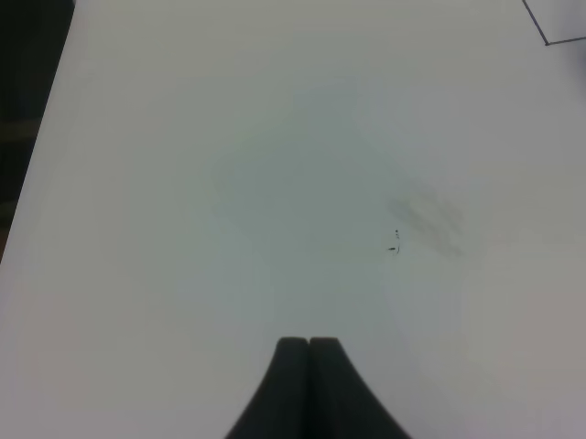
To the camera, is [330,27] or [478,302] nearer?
[478,302]

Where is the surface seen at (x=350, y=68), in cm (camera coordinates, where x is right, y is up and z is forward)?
(5.1, 12.9, 48.6)

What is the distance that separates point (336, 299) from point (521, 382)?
0.12 metres

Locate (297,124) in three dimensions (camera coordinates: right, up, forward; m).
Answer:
(0.004, 0.075, 0.457)

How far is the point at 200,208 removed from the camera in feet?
1.38

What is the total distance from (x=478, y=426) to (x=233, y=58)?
365 millimetres

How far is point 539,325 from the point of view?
1.115 ft

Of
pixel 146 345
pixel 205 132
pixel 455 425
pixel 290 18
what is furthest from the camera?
pixel 290 18

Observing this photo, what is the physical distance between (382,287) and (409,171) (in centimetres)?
9.8

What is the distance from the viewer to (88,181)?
44.3cm

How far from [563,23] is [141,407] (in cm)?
45.2

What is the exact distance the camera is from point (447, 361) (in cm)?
33.5

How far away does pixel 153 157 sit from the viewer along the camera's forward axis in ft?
1.48

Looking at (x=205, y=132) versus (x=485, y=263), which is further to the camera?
(x=205, y=132)

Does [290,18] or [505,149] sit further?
[290,18]

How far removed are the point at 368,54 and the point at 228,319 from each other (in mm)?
268

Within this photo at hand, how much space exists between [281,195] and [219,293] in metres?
0.09

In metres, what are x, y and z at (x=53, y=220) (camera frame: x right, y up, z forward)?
(-0.180, -0.003, 0.425)

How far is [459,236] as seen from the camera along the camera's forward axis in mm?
380

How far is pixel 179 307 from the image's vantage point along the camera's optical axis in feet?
1.23

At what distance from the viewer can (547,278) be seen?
35.5 cm

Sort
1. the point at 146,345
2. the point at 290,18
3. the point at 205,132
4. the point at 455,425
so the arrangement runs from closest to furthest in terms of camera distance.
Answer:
the point at 455,425 → the point at 146,345 → the point at 205,132 → the point at 290,18

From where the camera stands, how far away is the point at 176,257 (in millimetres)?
398
